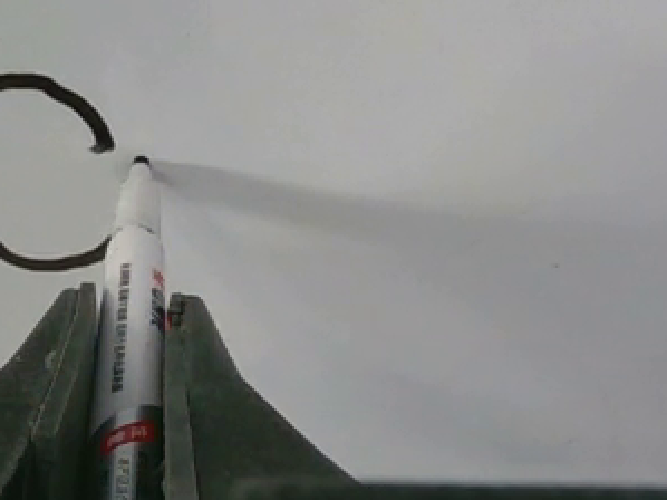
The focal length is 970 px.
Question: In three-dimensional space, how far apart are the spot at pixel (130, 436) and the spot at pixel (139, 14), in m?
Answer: 0.090 m

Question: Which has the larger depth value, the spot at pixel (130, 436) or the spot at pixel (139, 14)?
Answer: The spot at pixel (139, 14)

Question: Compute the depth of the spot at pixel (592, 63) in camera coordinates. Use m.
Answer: 0.198 m

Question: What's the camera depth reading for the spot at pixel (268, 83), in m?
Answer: 0.185 m

